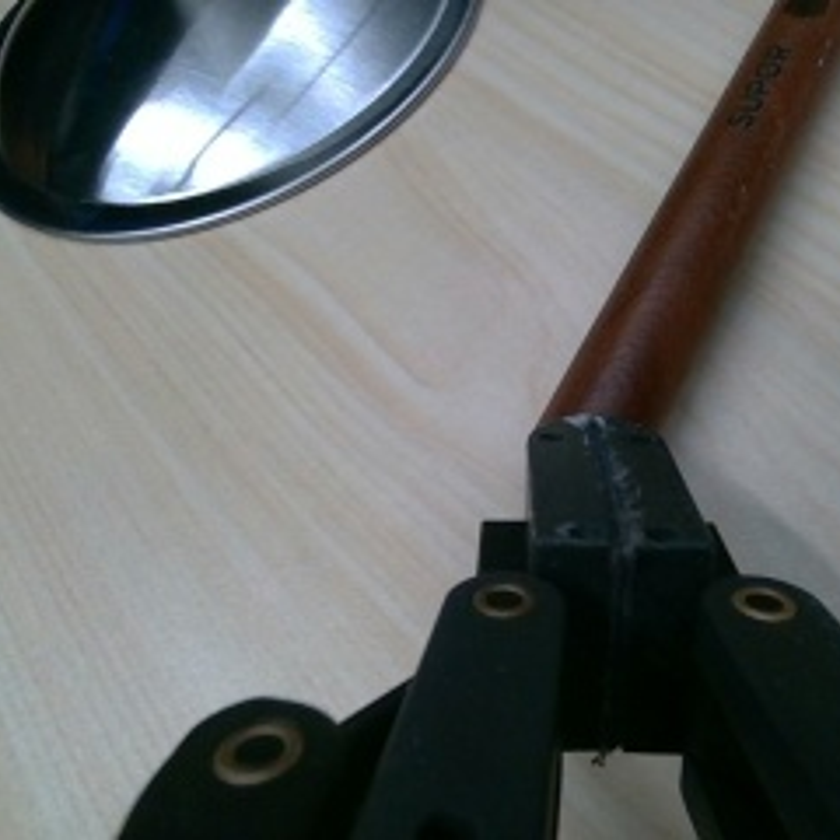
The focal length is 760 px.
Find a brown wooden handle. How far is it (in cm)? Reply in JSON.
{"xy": [631, 365], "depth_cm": 9.8}
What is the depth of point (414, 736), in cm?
5.2
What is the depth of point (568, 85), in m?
0.170
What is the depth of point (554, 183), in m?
0.158
